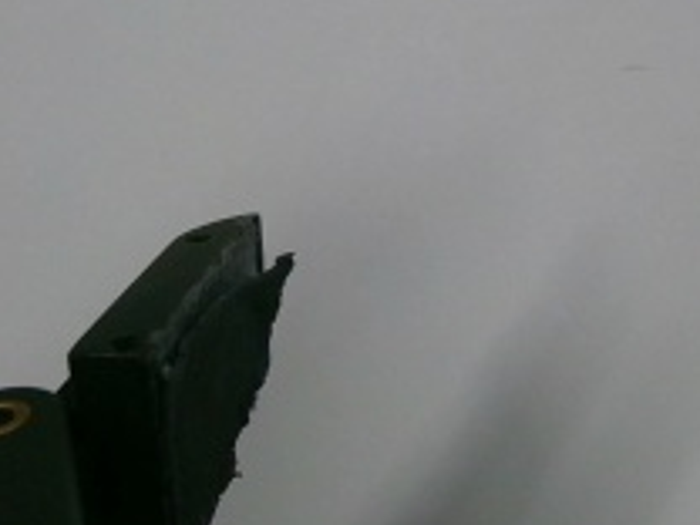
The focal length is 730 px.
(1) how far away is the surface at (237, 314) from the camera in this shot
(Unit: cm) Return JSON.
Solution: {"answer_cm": 9.0}
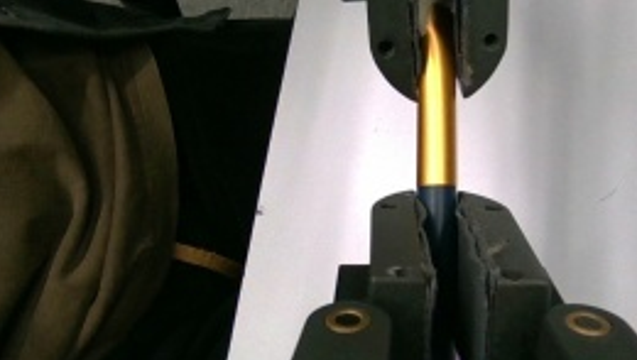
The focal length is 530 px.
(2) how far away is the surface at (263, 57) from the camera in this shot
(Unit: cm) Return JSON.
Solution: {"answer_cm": 41.2}
